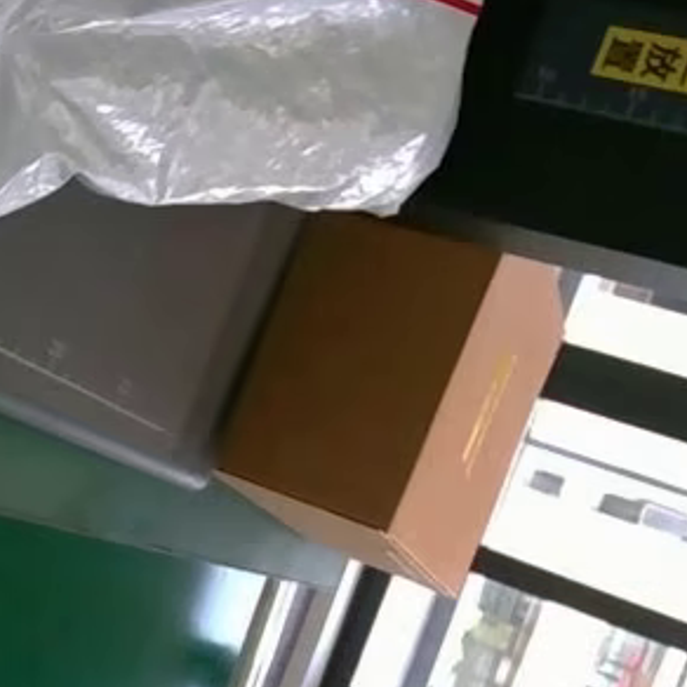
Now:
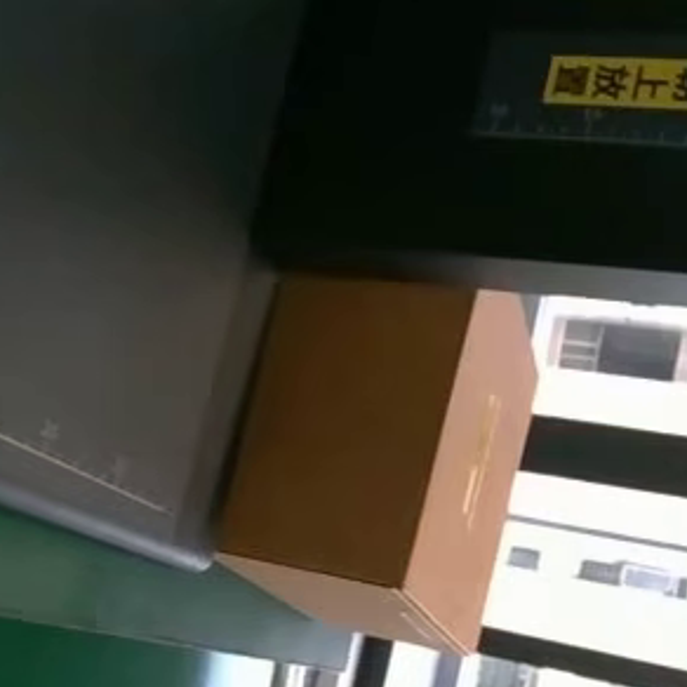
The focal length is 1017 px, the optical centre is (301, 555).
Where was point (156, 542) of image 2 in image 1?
[154, 460]
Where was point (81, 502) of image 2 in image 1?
[82, 419]
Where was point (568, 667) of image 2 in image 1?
[569, 602]
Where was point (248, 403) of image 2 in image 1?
[263, 332]
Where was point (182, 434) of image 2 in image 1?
[191, 359]
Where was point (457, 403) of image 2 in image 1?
[469, 357]
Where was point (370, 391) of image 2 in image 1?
[384, 336]
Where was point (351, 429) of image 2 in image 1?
[360, 371]
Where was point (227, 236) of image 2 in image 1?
hidden
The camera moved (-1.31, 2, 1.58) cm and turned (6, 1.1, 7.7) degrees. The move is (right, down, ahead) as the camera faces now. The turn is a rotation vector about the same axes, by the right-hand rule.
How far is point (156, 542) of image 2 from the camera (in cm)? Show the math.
Same point in image 1: (154, 460)
Lens distortion: small
Corrected for the turn = (154, 460) rotated by (-6, -1.1, -7.7) degrees = (130, 588)
Disparity in y = 588 − 542 = 46 px
Pixels from centre = 588 − 555 = 33 px
Depth = (focal length × move down − pixels from centre × move ahead) ÷ disparity = (1017 × 2 − 33 × 1.58) ÷ 46 = (2034 − 52.14) ÷ 46 = 1981.86 ÷ 46 = 43.1 cm
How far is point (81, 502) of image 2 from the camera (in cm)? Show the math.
Same point in image 1: (82, 419)
Lens distortion: small
Corrected for the turn = (82, 419) rotated by (-6, -1.1, -7.7) degrees = (54, 557)
Disparity in y = 557 − 502 = 55 px
Pixels from centre = 557 − 555 = 2 px
Depth = (focal length × move down − pixels from centre × move ahead) ÷ disparity = (1017 × 2 − 2 × 1.58) ÷ 55 = (2034 − 3.16) ÷ 55 = 2030.84 ÷ 55 = 36.9 cm
